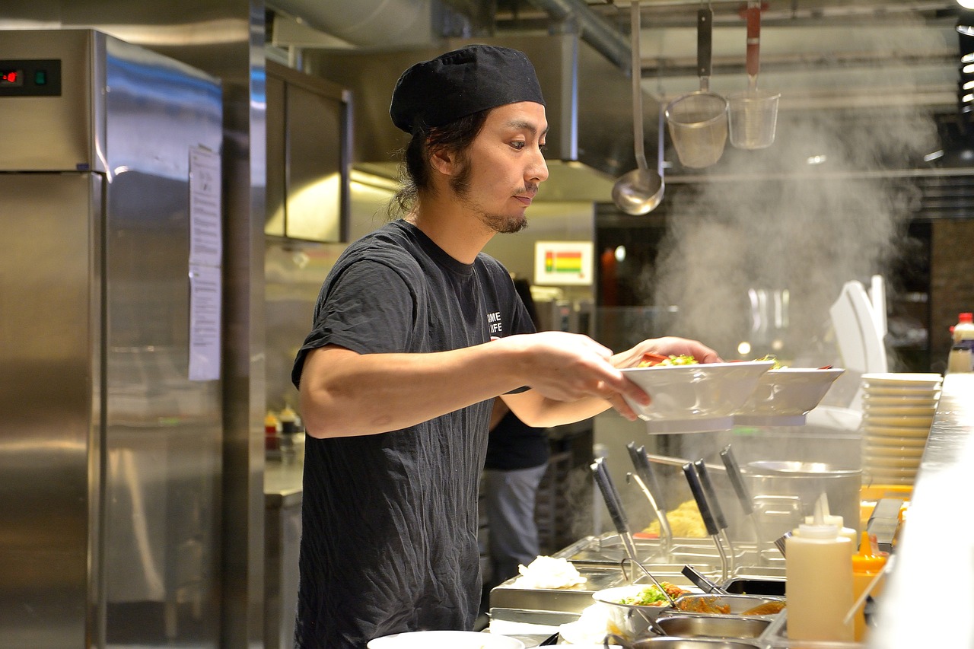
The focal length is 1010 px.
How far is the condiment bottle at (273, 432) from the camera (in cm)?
455.5
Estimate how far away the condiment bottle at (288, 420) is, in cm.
455.1
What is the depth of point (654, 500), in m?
2.572
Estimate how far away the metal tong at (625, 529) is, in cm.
216.4
